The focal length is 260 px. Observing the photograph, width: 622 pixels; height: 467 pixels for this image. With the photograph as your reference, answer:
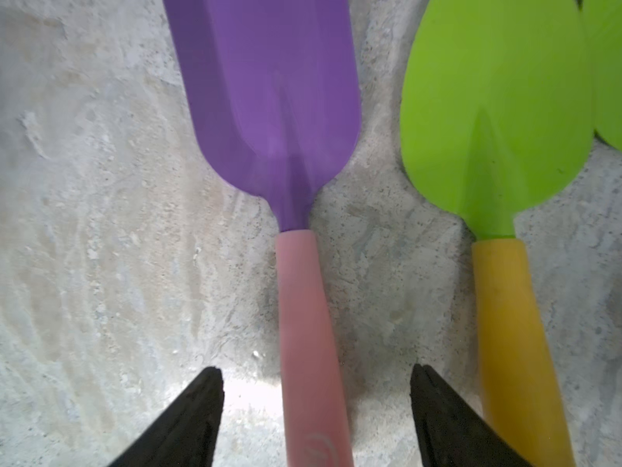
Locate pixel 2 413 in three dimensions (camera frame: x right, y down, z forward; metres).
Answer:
(-0.154, 0.083, 0.130)

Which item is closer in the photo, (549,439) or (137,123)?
(549,439)

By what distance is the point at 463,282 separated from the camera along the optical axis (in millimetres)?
112

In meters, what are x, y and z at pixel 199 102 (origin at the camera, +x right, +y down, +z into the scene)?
(-0.048, -0.053, 0.113)

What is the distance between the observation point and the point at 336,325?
0.116 m

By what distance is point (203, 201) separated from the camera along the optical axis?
0.120 meters

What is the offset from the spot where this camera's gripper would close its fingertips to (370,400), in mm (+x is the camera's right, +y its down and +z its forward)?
(26, 18, 20)

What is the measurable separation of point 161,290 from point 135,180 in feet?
0.162

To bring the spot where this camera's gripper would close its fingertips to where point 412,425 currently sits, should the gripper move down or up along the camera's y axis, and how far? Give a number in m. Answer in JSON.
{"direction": "down", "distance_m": 0.028}

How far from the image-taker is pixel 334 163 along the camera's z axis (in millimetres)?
112

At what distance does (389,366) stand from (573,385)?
0.075m

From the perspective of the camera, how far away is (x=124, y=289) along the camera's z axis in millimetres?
124

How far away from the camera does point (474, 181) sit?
4.15 inches

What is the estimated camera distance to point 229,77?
11.1 cm

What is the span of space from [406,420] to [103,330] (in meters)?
0.145

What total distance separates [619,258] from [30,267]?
0.867 feet

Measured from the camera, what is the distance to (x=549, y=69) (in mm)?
100

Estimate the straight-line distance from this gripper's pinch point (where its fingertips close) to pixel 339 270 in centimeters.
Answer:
4.2

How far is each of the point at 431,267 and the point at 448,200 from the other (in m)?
0.027

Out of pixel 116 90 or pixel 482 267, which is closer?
pixel 482 267

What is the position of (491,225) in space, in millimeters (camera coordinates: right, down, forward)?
(69, -3, 101)

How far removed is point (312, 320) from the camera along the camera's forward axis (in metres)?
0.096

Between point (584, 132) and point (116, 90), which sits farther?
point (116, 90)

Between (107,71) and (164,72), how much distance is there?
0.028m

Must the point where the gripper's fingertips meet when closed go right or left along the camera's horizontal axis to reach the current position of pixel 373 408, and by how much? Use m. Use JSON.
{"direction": "right", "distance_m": 0.027}
